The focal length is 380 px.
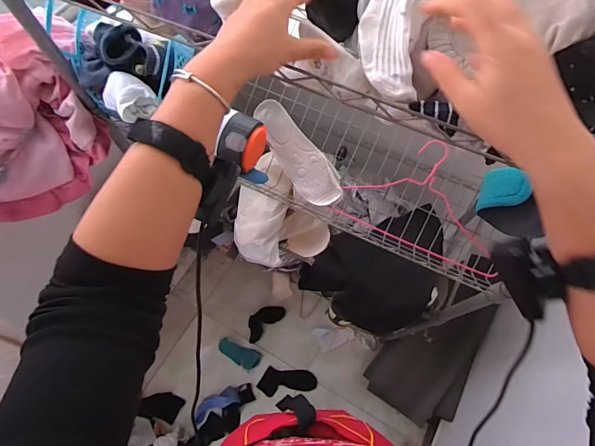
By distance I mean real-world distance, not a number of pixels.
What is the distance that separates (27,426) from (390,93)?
0.40 meters

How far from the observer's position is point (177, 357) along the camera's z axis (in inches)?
59.24

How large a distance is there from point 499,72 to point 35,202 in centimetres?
79.4

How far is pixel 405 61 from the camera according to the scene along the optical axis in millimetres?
383

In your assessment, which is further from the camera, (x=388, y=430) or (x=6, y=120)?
(x=388, y=430)

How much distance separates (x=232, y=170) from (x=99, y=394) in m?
0.23

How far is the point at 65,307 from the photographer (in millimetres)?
276

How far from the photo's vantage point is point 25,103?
2.273ft

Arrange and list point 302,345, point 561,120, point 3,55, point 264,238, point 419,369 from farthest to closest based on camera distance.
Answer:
point 302,345 > point 419,369 > point 264,238 > point 3,55 > point 561,120

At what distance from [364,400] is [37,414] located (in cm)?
133.8

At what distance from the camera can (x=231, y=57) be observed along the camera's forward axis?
13.67 inches

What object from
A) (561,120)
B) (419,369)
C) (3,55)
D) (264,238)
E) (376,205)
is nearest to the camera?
(561,120)

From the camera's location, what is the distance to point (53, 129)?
29.18 inches

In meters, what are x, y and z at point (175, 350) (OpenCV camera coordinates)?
(-0.488, 0.512, 1.510)

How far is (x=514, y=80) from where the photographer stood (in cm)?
26.9

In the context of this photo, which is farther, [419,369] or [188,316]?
[188,316]

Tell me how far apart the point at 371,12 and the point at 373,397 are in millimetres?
1362

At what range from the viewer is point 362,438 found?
0.52 metres

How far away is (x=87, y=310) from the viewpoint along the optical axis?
0.28m

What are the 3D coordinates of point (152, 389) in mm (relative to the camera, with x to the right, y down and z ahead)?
(-546, 629, 1427)

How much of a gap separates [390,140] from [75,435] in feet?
2.19

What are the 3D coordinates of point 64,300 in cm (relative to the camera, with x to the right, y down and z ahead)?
(-17.1, 5.7, 27.8)

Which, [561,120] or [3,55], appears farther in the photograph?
[3,55]
